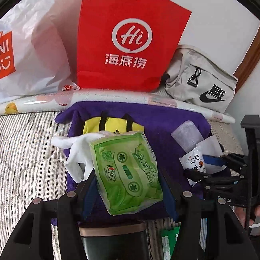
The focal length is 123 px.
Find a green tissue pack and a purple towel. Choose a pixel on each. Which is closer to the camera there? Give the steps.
Green tissue pack: at (127, 176), depth ≈ 9.9 cm
Purple towel: at (161, 124), depth ≈ 27.6 cm
Comparison: 9.9 < 27.6
Answer: green tissue pack
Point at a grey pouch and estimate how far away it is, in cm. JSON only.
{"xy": [201, 84], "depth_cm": 29.4}
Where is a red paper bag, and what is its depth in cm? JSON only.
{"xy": [131, 46], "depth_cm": 20.9}
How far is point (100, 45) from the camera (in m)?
0.198
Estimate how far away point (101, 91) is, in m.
0.245
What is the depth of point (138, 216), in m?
0.137
